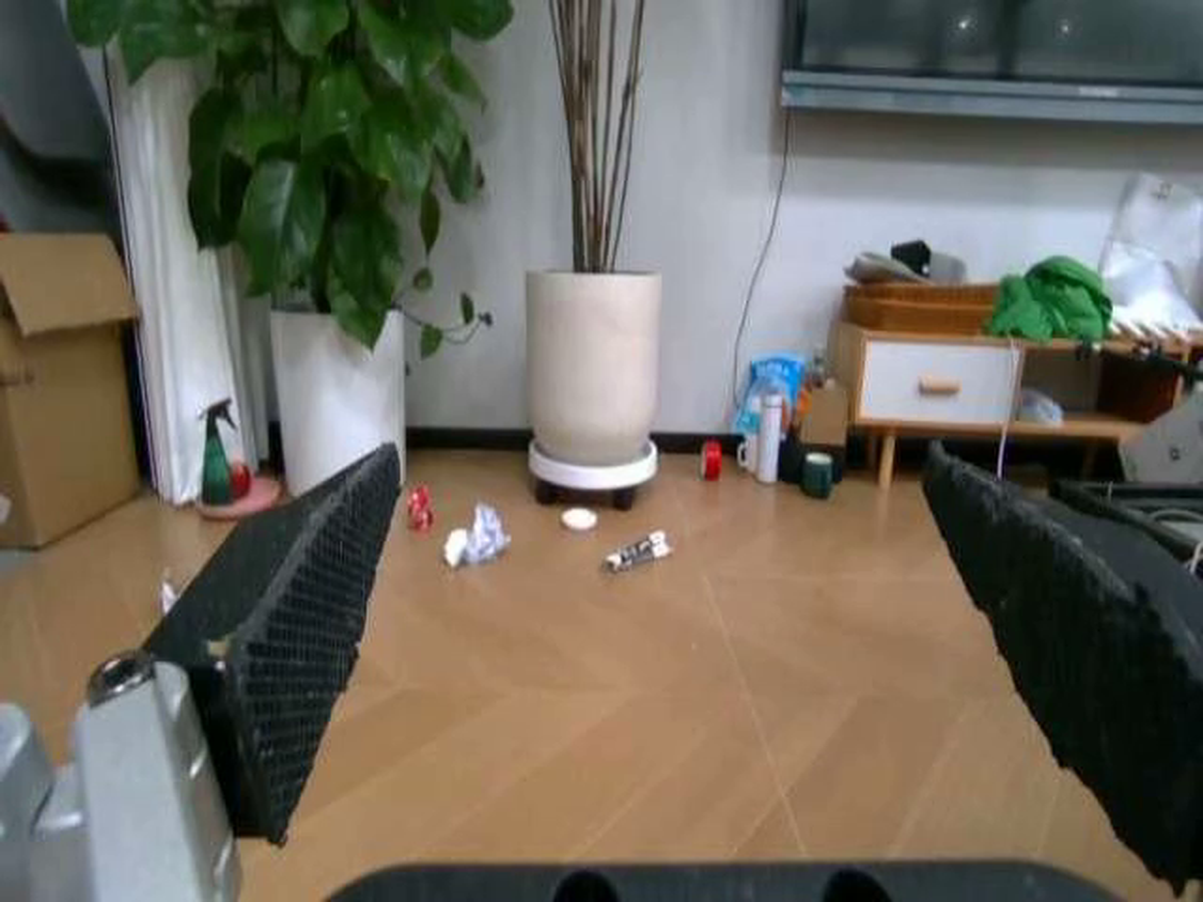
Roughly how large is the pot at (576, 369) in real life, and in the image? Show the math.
Actual size ≈ 36.2 cm
Edges: (529, 369), (656, 369)
Size in pixels = 656 - 529 = 127 px
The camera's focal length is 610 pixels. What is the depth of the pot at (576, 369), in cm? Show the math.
Distance = focal length * actual size / size in pixels = 610 * 36.2 / 127 = 173.9 cm
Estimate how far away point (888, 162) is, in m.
2.059
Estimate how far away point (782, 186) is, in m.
2.072
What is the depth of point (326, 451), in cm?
167.5
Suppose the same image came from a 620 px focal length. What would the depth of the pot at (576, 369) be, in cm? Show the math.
Distance = focal length * actual size / size in pixels = 620 * 36.2 / 127 = 176.7 cm
